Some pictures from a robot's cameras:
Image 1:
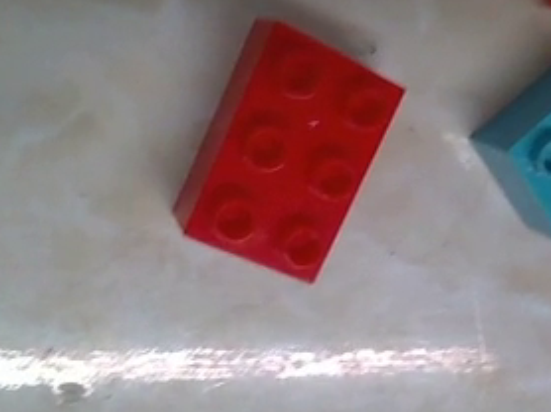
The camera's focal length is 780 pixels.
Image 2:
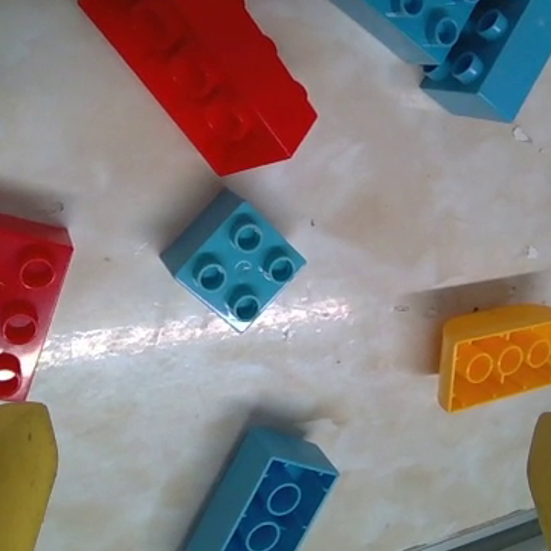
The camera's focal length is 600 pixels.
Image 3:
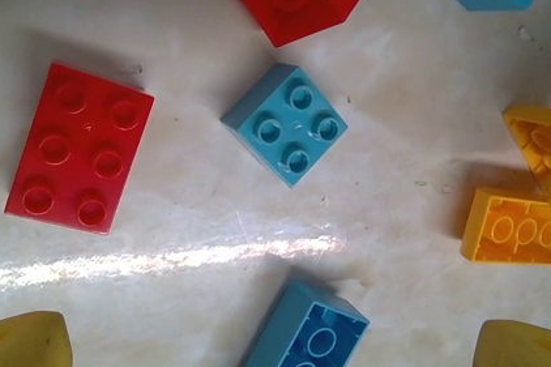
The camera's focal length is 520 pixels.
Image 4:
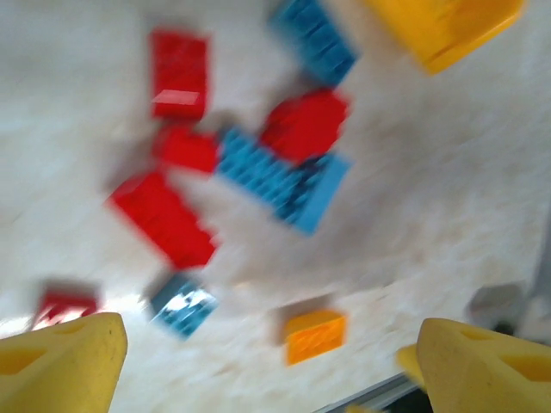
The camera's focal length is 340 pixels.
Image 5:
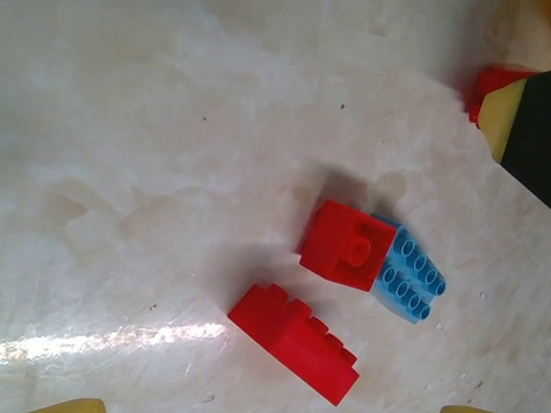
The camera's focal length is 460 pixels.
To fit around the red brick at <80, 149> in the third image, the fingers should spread 3.1 centimetres.
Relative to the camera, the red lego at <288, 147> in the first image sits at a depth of 15.9 centimetres.
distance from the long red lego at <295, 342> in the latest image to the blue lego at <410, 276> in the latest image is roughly 8.7 centimetres
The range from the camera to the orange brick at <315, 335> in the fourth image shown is 29.2 centimetres.
